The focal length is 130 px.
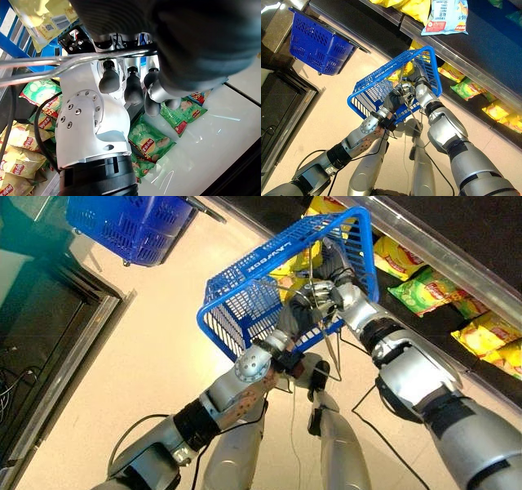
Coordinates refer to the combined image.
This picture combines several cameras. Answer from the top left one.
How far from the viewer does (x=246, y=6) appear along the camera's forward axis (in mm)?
37

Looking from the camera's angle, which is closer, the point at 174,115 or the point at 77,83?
the point at 77,83

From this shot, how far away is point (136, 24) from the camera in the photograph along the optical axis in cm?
6.8

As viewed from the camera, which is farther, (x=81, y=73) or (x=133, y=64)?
(x=81, y=73)

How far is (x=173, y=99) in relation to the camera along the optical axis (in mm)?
123

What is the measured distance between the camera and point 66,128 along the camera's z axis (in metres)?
0.143

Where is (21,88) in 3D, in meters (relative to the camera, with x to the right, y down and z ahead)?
(-0.459, -0.068, 0.526)

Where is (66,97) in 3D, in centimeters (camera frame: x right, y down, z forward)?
(-8.8, -1.0, 16.9)

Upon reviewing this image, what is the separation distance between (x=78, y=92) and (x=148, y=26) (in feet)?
0.417

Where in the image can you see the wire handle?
(49,61)

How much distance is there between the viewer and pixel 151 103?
12.8cm

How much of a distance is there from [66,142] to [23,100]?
23.34 inches

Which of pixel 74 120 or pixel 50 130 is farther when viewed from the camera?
pixel 50 130

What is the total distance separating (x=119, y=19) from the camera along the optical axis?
0.220 ft

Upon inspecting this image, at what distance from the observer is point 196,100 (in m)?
0.543

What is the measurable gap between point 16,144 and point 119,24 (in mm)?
782

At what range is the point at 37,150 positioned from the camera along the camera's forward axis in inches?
25.54

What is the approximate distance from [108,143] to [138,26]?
4.19 inches
